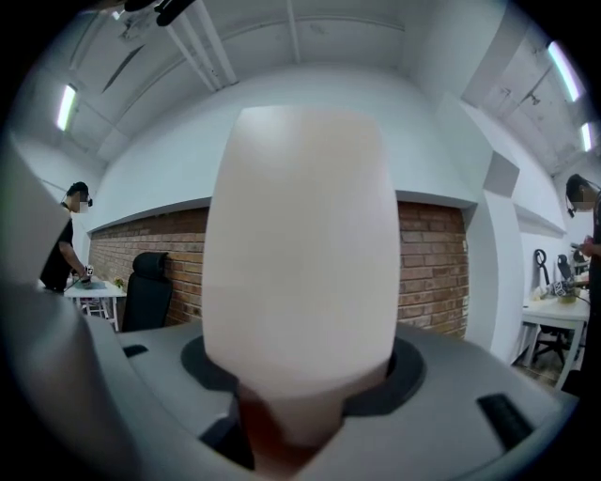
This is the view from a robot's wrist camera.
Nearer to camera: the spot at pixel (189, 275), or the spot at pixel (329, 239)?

The spot at pixel (329, 239)

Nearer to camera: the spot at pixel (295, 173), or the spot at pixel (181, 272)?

The spot at pixel (295, 173)

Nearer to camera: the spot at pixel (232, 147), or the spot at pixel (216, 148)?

The spot at pixel (232, 147)

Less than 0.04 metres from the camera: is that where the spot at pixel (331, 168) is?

No

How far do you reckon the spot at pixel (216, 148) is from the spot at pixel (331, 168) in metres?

0.907 metres

